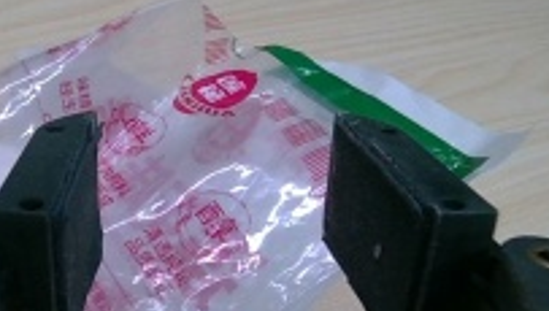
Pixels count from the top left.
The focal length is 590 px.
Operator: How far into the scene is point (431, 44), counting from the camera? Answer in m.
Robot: Looks like 0.345 meters.
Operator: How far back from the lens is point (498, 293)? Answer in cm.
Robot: About 7.6 centimeters.
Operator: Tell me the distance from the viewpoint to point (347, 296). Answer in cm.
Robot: Estimated at 20.8 centimeters.
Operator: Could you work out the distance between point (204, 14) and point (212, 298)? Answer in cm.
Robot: It comes to 9.4 centimeters.
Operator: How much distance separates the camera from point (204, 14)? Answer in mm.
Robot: 191 millimeters or so.
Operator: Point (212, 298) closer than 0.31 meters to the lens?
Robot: Yes.
